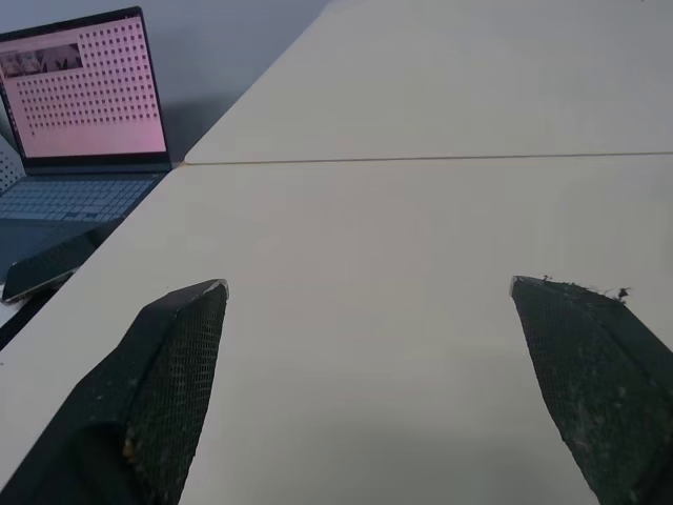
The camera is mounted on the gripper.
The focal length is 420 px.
Prompt: Report the depth value at point (641, 483). Measure in centimeters.
Response: 6.0

Prompt: Depth-wise, how much farther is point (55, 225) than point (482, 188)? Measure in centimeters.
Response: 41.9

Prompt: Tell me how far into the scene point (58, 122) sits, measured from the camera. Measure in centimeters.
Response: 70.0

Prompt: How far is point (591, 432) from me, looking through this camera? Measure in centimeters.
Response: 7.1

Prompt: How much further away from here is point (28, 71) than point (429, 176)? Measure in centimeters.
Response: 44.9

Prompt: How far would I have to move to get from point (482, 188) to point (641, 483) in a straight line? Measure in centimeters.
Response: 17.2

